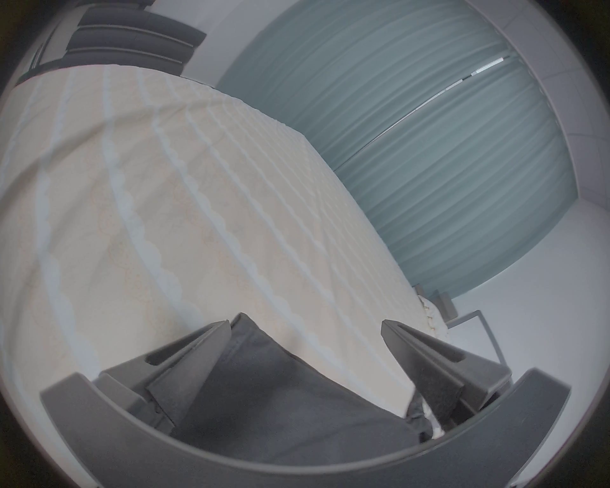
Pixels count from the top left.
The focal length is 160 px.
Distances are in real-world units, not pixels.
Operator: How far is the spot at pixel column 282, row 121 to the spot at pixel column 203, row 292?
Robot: ~62.4 inches
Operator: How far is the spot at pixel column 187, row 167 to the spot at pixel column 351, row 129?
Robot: ~52.2 inches
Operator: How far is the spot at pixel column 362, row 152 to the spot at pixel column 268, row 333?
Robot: ~53.7 inches
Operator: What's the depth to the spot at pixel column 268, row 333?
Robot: ~5.6 inches
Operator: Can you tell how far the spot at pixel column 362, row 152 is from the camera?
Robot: ~44.9 inches
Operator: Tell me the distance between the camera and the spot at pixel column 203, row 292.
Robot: ~4.7 inches
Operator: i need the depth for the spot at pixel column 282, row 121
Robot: ~48.8 inches
